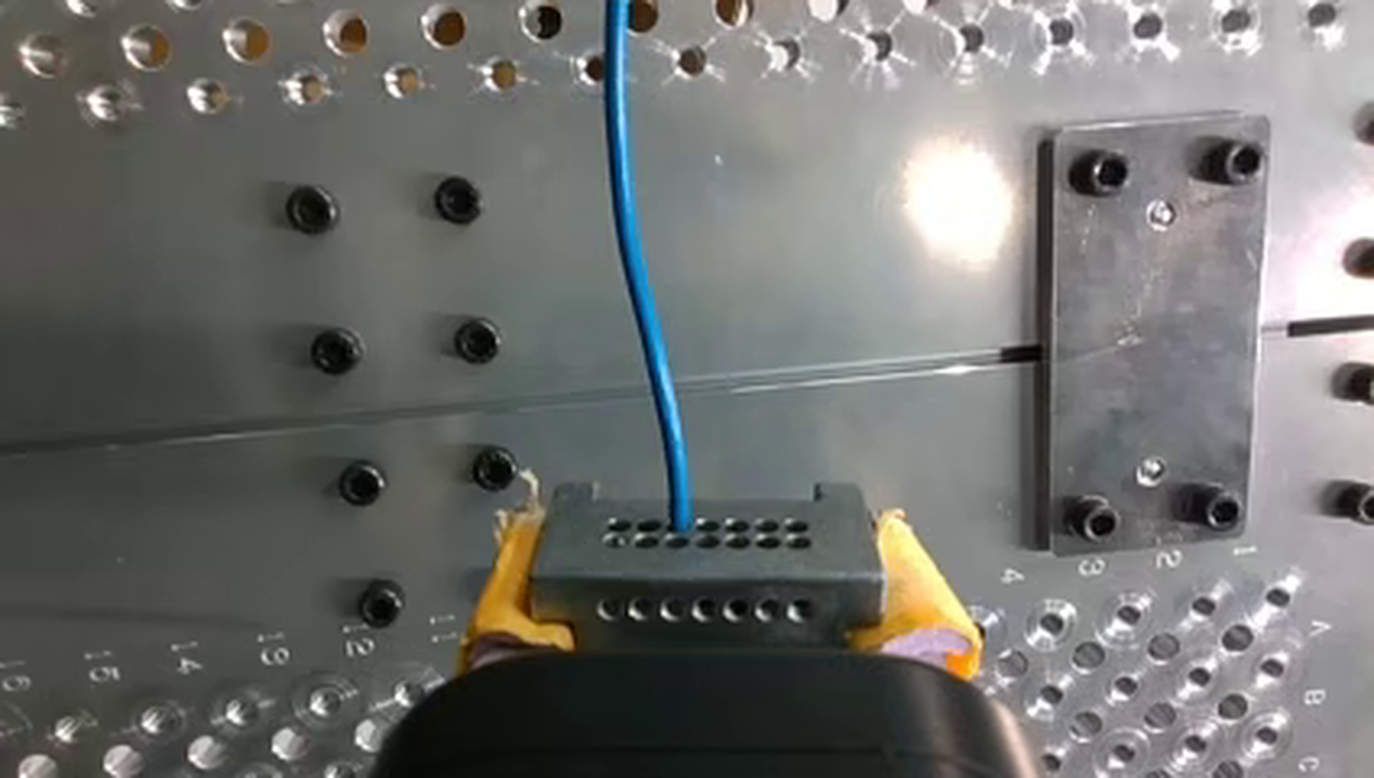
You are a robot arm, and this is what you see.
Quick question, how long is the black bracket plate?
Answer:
9.9 centimetres.
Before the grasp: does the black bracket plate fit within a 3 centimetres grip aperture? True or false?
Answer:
False.
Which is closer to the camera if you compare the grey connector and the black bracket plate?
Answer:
The grey connector.
